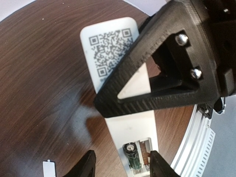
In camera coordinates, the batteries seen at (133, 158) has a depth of four inches.
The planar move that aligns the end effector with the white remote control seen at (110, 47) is zero inches left and three inches up.
